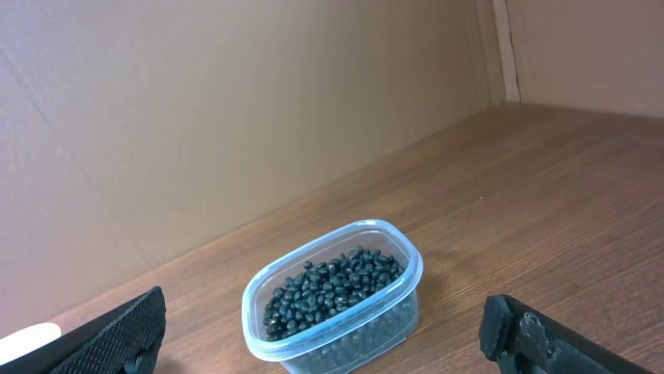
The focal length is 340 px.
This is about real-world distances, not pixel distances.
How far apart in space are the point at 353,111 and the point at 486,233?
334 mm

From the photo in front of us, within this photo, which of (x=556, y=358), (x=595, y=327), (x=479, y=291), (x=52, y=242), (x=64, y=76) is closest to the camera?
(x=556, y=358)

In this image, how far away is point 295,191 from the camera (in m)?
0.641

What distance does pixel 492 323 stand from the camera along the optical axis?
93 mm

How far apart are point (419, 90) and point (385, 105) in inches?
2.89

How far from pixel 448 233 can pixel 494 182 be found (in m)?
0.117

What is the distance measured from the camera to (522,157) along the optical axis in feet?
1.587

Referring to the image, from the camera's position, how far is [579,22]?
0.502 metres

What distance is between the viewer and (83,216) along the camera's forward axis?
561 millimetres

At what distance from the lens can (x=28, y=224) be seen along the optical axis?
54.4 centimetres

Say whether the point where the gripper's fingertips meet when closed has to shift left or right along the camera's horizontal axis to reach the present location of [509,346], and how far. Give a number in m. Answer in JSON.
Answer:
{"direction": "right", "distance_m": 0.046}

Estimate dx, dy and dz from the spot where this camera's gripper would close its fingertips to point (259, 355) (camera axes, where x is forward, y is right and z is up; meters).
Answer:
(0.160, -0.052, -0.094)

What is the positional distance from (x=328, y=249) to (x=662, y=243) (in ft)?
0.961

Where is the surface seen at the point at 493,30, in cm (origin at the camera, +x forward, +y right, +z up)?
(63.7, 31.5, 29.7)

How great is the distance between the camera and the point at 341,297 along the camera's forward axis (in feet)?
0.947

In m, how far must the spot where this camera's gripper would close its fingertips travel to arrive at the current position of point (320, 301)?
0.211

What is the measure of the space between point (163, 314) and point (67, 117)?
0.564 m

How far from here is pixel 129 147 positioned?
54.5 cm

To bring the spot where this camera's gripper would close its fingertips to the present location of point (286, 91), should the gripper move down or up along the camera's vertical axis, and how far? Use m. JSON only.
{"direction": "up", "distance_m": 0.197}

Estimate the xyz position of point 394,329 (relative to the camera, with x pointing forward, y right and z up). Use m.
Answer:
(0.281, 0.056, -0.120)

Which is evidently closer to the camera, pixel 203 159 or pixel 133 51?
pixel 133 51

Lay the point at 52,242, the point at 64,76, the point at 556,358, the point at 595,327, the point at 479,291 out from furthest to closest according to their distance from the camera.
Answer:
the point at 52,242
the point at 64,76
the point at 479,291
the point at 595,327
the point at 556,358

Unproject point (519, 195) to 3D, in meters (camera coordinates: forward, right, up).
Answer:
(0.412, 0.235, -0.011)

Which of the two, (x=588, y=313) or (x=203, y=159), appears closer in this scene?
(x=588, y=313)

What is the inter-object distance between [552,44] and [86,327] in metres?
0.697

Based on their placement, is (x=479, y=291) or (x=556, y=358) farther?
(x=479, y=291)

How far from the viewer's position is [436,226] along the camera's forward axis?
419 mm
